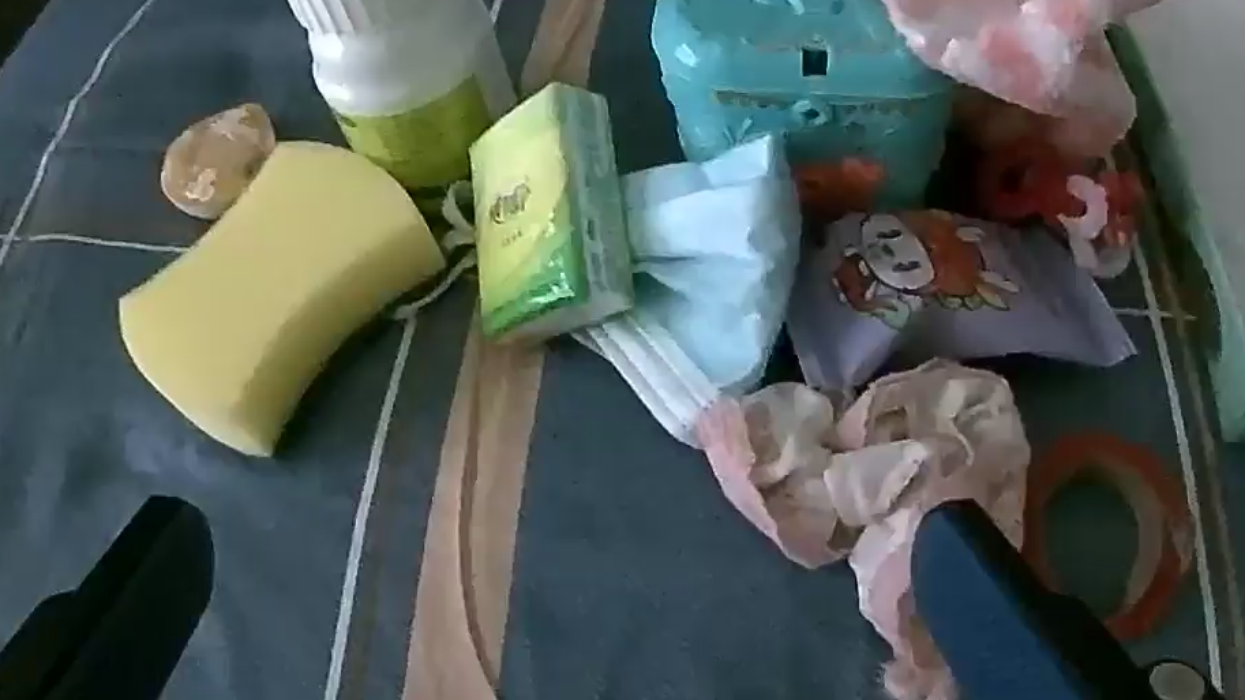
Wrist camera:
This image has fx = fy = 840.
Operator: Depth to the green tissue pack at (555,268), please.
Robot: Estimated at 22cm.
